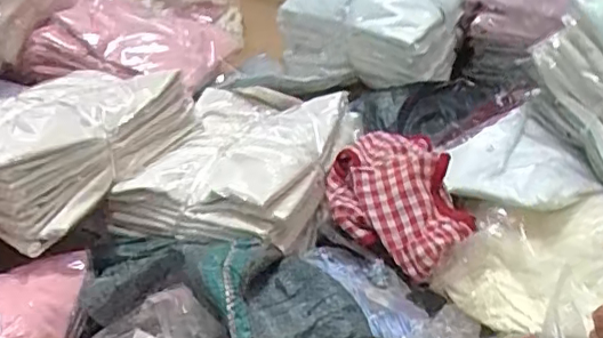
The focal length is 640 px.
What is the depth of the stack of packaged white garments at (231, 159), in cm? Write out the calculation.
Edge pixels: (108, 194), (324, 194)
Real size ≈ 27.8 cm
Size in pixels = 324 − 108 = 216 px
Depth = focal length × real size ÷ size in pixels = 640 × 27.8 ÷ 216 = 82.4 cm
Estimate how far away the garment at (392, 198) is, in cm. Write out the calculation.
Edge pixels: (348, 146), (451, 245)
Real size ≈ 16.7 cm
Size in pixels = √((451 − 348)² + (245 − 146)²) = 143 px
Depth = focal length × real size ÷ size in pixels = 640 × 16.7 ÷ 143 = 74.7 cm
